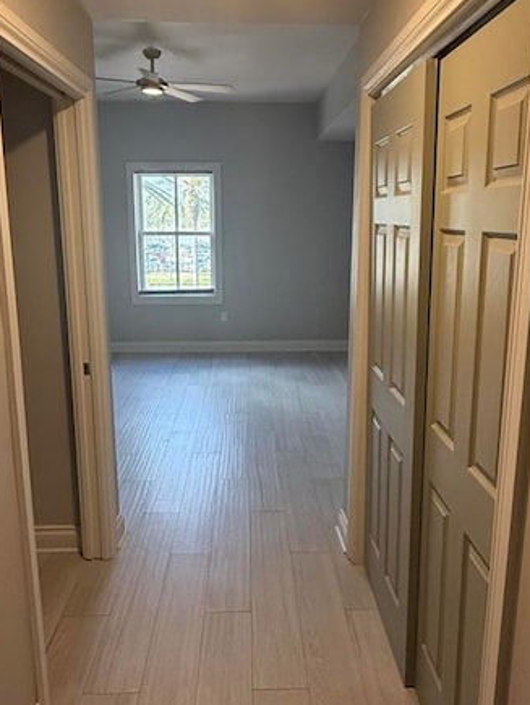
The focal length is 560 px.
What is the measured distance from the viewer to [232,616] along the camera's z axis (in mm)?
2338

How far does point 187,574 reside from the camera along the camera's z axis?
8.58ft

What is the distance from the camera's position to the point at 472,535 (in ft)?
4.55

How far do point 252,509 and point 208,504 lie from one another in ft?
0.86

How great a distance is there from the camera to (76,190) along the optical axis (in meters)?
2.34

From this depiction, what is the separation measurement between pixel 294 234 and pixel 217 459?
11.2ft

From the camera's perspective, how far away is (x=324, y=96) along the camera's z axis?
17.8 ft

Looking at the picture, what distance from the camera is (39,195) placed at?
2.44m

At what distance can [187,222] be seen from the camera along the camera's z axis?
21.1 ft

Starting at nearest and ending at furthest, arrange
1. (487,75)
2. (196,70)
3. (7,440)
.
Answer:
1. (487,75)
2. (7,440)
3. (196,70)

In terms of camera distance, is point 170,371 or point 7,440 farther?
point 170,371

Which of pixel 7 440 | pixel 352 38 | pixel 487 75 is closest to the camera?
pixel 487 75

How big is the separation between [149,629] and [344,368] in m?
4.05

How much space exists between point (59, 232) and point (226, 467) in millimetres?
1927

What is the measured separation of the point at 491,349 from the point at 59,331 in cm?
198

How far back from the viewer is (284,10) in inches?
85.9

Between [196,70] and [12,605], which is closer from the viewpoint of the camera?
[12,605]

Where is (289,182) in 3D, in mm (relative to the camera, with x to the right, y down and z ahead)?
(277, -1978, 6289)

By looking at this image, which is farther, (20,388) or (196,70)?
(196,70)

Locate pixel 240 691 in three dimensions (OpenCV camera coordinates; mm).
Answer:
(-84, 1155, 1982)

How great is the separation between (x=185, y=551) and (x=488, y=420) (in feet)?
6.40

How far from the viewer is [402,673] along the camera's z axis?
1.99m

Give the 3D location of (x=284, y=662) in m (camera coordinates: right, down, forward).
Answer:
(0.07, 1.12, 2.11)
